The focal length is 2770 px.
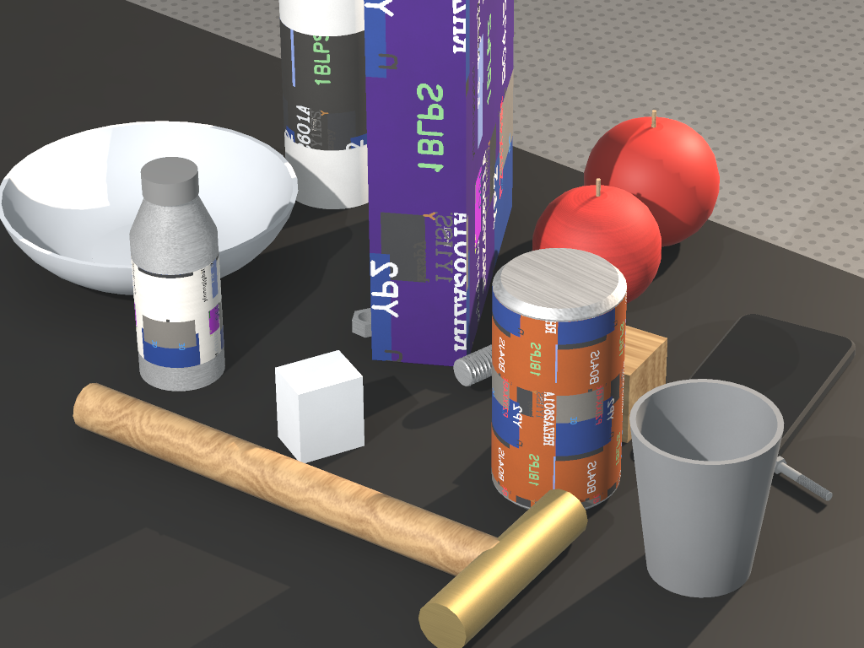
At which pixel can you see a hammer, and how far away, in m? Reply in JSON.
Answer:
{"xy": [355, 510], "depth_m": 1.368}

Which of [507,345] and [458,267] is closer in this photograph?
[507,345]

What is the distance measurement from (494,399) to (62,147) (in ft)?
1.28

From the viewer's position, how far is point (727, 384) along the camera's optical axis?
1344 mm

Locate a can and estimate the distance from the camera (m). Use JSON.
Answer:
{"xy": [558, 375], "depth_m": 1.351}

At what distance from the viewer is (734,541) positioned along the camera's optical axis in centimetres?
132.1

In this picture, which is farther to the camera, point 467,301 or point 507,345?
point 467,301

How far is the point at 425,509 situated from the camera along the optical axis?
1.40 m

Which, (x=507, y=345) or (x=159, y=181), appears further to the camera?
(x=159, y=181)

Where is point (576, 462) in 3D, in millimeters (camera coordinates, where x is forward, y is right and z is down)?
(1379, 72, 69)

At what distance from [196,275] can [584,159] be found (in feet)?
5.45

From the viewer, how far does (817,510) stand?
1.40 m

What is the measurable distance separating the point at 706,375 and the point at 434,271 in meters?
0.16

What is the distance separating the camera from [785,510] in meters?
1.40

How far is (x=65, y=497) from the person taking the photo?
1416 mm

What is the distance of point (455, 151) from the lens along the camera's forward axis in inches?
56.89

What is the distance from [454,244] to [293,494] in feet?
0.58

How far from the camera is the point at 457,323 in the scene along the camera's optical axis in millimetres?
1501

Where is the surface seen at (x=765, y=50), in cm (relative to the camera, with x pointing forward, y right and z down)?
(332.0, 40.0, -32.8)
